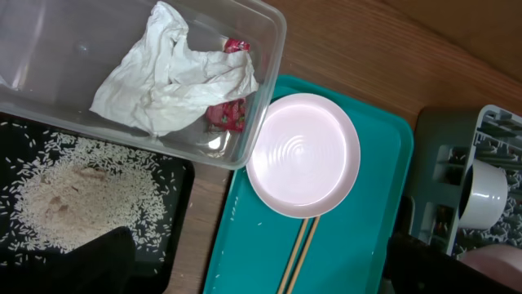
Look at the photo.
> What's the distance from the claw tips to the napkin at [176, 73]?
approx. 28.7 centimetres
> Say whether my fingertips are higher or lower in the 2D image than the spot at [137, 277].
higher
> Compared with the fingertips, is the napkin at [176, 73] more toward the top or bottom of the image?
top
